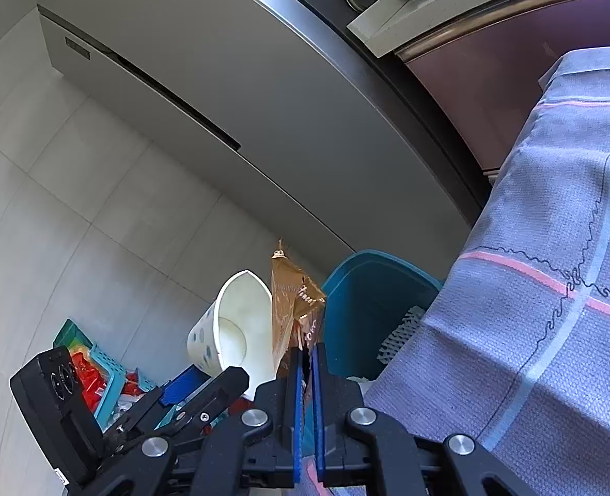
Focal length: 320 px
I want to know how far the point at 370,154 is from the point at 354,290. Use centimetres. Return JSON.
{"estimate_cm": 35.3}
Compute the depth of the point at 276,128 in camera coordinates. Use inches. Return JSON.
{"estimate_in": 27.4}
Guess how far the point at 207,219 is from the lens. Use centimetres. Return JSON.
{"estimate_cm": 133.1}
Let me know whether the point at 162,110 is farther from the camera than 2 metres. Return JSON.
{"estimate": false}
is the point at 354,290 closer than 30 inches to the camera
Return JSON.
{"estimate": true}
